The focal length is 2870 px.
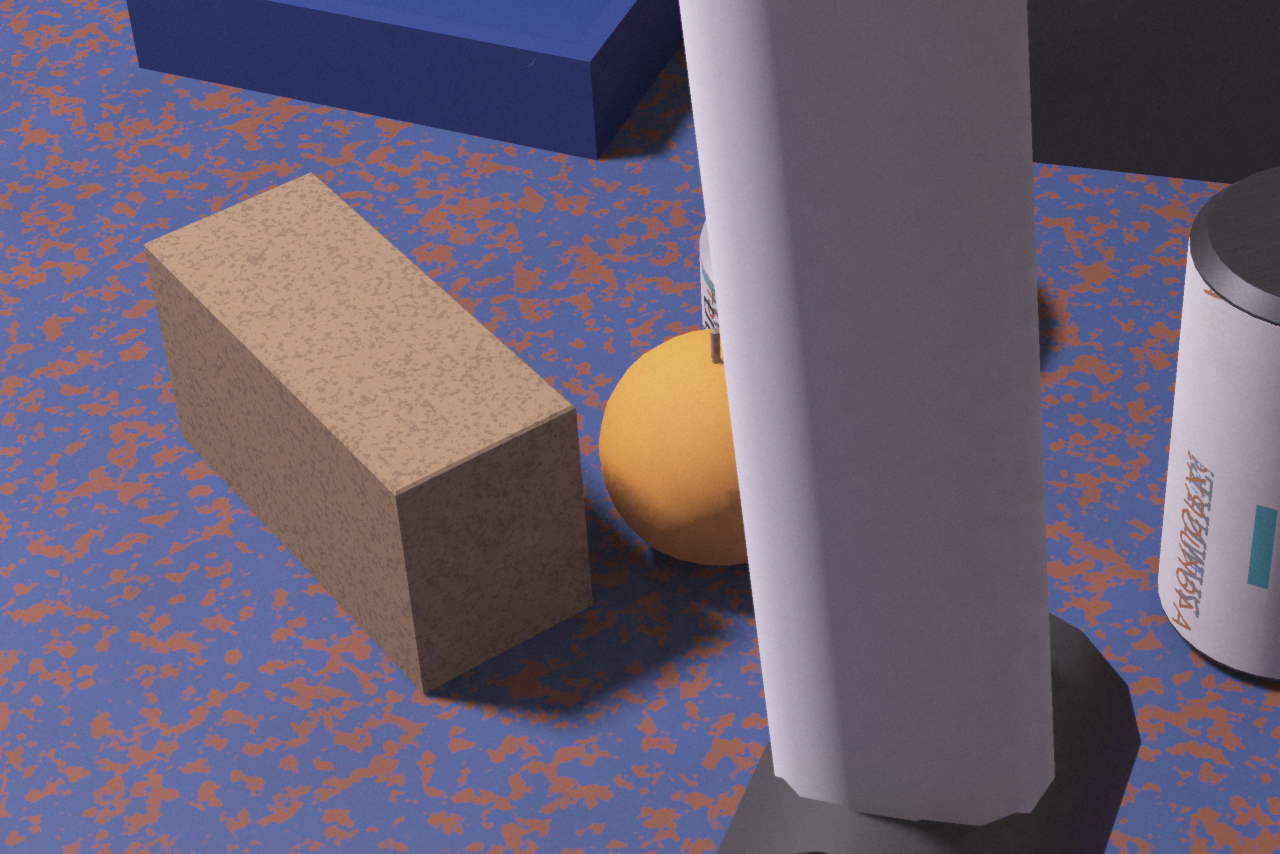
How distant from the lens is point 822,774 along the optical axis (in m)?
0.54

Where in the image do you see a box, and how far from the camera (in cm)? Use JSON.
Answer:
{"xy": [374, 428], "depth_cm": 72.2}

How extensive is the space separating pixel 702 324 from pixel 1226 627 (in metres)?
0.20

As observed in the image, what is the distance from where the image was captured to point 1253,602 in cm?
71.8

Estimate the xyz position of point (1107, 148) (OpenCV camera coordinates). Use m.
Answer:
(0.148, -0.088, 0.906)

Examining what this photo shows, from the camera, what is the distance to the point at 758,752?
2.388ft

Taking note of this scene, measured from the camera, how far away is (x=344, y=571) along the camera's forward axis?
29.96 inches

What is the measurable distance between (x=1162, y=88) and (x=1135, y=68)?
11 mm

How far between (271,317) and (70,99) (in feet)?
0.81

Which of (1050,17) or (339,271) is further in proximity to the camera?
(1050,17)

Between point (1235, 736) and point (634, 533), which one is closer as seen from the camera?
point (1235, 736)

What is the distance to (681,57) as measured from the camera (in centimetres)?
97.3

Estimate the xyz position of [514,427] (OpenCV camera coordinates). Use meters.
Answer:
(-0.031, 0.000, 0.720)

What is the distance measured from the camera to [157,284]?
0.79m

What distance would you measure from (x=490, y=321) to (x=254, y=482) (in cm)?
10.7

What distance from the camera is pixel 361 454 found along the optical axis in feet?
2.35

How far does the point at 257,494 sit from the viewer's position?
79.6cm

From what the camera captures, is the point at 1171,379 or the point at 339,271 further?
the point at 1171,379
